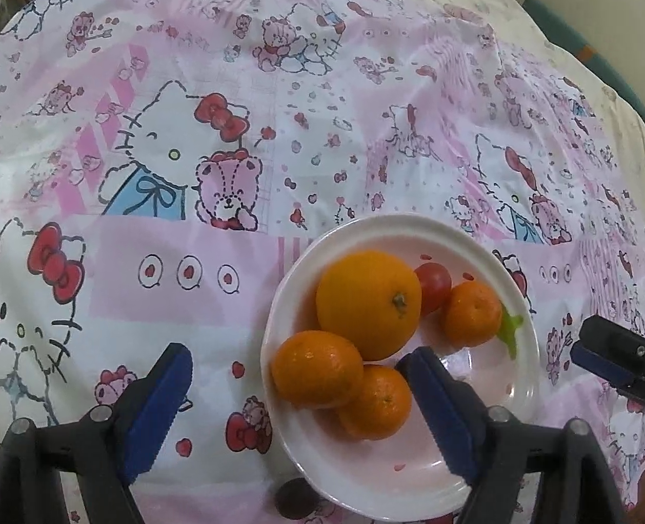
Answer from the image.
Prompt: Along the viewing direction, how far away is the red tomato? (in m)
Response: 0.195 meters

Prompt: Between the point at (254, 394) and the pink patterned cloth located at (194, 166), how much farther out is the latter? (in m)
Response: 0.036 meters

